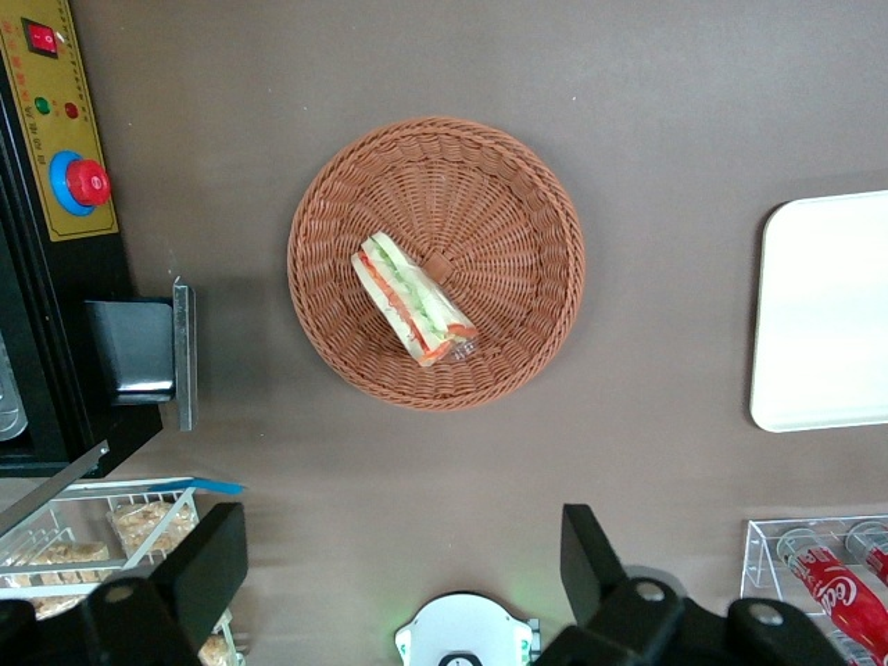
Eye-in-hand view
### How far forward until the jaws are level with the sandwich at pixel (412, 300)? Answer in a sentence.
That'd be 355 mm.

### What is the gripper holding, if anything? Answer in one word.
nothing

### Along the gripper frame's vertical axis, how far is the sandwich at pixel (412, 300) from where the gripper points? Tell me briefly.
A correction of 32 mm up.

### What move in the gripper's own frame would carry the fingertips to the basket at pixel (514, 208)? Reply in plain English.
82 mm to the right, 120 mm up and 412 mm forward to reach the basket at pixel (514, 208).

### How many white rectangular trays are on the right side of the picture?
just one

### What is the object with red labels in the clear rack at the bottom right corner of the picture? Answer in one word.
bottle

